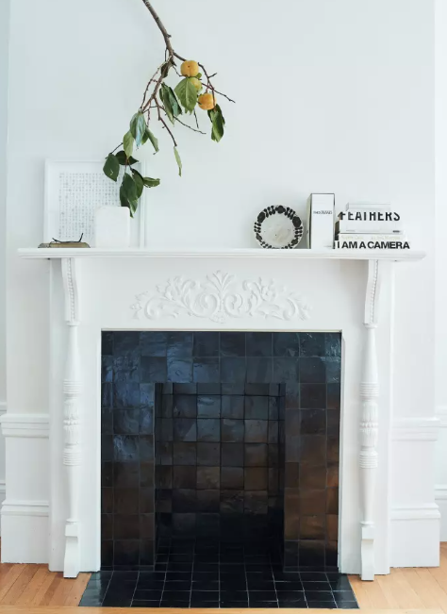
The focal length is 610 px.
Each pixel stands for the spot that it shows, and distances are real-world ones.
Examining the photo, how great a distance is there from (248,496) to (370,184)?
141 cm

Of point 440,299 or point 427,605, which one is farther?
point 440,299

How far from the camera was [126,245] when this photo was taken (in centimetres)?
231

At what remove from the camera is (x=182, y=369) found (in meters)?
2.42

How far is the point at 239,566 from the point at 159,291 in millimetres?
1147

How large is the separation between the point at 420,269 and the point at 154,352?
1.13m

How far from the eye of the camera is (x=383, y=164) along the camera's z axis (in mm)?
2429

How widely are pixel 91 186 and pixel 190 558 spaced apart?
1575 millimetres

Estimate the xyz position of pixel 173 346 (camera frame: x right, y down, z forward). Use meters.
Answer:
(-0.20, 0.16, 2.42)

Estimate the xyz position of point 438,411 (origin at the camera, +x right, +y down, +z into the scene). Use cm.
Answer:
(99, 48, 282)

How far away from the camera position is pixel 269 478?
8.60ft

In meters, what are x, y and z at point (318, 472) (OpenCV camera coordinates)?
(0.38, 0.65, 2.43)

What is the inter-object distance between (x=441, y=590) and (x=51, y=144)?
229cm

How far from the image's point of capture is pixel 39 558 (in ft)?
8.25

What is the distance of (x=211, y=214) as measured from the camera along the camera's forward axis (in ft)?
7.97

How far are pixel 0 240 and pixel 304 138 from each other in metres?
1.45

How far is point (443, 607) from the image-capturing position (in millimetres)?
2207

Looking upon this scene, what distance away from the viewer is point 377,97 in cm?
241

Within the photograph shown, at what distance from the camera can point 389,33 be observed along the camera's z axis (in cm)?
239
